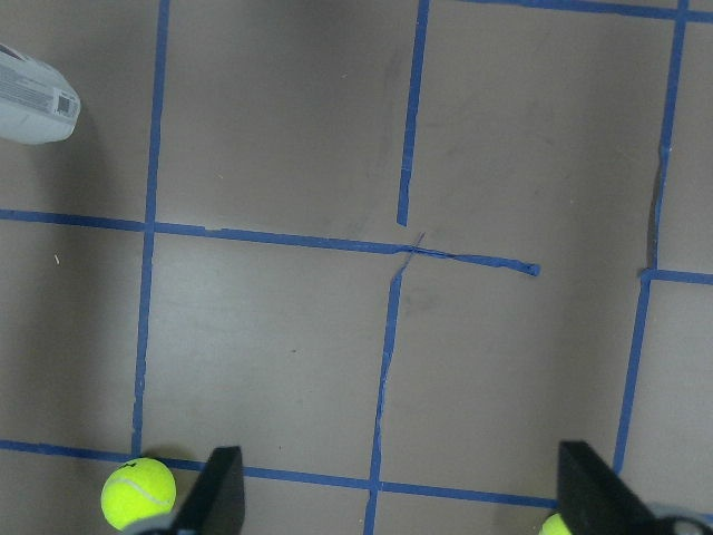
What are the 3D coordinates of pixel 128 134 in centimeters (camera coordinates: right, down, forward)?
(-22.1, -13.0, 49.8)

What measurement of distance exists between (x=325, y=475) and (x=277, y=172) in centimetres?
30.7

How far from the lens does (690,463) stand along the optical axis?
1.678 feet

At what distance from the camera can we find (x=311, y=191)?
497mm

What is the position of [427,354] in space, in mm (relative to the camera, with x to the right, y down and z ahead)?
(68, 84, 509)

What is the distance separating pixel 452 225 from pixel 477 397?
171mm

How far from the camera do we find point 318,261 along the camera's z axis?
1.653 feet

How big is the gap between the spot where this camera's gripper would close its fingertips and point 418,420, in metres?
0.371

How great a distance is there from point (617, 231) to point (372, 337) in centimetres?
25.5

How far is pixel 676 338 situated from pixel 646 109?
8.67 inches

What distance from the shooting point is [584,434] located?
51.2 centimetres

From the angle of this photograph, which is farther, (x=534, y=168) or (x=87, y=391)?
(x=87, y=391)

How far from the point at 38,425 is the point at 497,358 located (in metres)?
0.471

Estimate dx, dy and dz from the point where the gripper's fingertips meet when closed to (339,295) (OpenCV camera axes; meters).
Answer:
(-0.030, -0.032, 0.346)

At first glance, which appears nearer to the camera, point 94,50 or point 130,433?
point 94,50

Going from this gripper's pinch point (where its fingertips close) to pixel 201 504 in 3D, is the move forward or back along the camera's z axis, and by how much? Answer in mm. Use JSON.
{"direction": "back", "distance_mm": 45}

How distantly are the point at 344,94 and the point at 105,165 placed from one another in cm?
24.2

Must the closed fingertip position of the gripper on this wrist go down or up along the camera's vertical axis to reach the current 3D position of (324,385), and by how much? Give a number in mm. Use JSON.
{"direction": "down", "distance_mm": 57}

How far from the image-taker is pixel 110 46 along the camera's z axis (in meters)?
0.490

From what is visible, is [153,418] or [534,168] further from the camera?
[153,418]

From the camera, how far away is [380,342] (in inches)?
20.07

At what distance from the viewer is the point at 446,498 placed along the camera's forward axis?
1.715ft

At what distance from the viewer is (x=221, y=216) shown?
0.502 m

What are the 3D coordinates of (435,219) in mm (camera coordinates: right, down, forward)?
(74, -48, 496)

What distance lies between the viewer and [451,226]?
0.497 m
